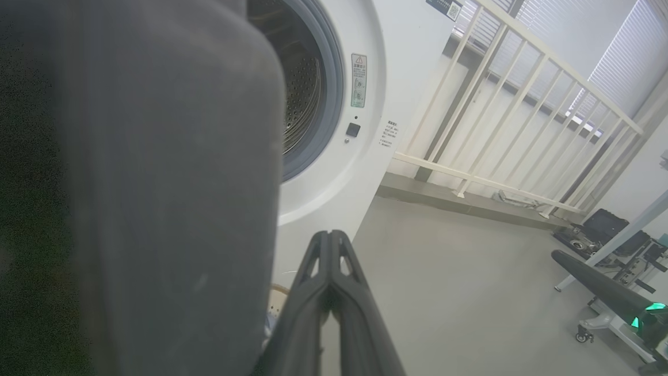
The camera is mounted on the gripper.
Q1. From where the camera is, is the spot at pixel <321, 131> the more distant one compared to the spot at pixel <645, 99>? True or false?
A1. False.

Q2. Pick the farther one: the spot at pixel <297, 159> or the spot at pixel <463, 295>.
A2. The spot at pixel <463, 295>, by depth.

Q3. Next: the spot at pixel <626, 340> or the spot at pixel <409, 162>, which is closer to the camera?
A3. The spot at pixel <626, 340> is closest.

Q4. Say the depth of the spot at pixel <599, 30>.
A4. 180.5 cm or so.

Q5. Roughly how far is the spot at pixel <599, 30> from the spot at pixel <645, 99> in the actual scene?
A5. Roughly 99.3 cm.

